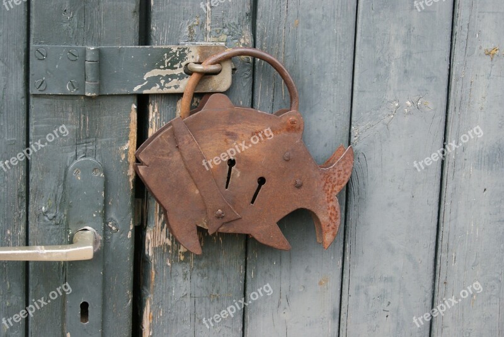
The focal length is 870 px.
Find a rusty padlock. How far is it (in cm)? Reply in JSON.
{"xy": [241, 167], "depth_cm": 95.9}
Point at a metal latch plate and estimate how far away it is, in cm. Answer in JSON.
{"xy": [120, 69], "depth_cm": 95.5}
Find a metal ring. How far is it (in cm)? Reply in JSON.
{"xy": [227, 57], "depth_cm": 94.4}
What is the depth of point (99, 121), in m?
0.97
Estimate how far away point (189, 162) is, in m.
0.94
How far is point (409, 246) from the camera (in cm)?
106.8
